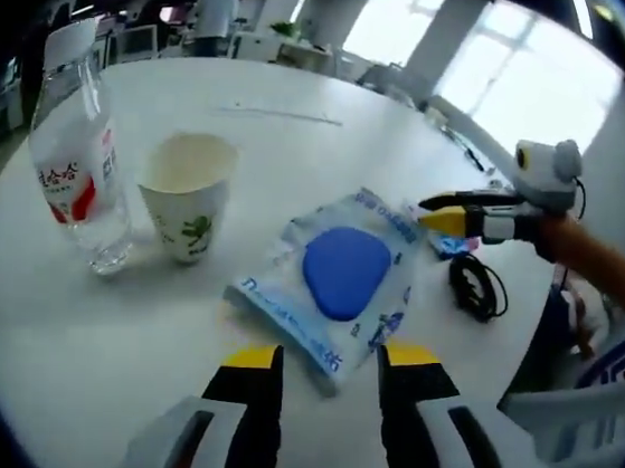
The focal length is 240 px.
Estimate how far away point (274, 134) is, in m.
0.34
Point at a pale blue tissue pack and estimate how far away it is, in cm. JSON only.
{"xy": [273, 288], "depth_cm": 17.0}
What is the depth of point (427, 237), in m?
0.30
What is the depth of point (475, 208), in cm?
19.4
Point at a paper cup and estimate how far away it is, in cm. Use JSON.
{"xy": [186, 173], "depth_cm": 15.4}
